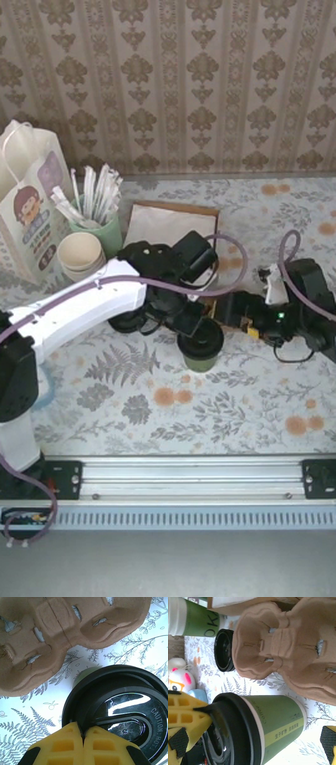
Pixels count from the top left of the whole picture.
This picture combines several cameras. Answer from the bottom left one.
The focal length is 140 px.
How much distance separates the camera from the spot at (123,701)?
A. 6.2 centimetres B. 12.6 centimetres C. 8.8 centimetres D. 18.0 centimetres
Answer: C
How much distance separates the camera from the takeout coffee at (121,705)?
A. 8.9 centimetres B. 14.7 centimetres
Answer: A
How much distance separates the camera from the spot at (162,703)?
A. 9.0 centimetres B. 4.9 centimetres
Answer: A
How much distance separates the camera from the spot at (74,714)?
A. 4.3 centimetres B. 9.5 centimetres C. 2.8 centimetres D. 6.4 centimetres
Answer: B
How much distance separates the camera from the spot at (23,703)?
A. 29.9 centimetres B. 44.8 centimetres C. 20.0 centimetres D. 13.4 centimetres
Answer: C
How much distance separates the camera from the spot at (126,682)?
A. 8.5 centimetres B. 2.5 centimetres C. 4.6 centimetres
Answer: A
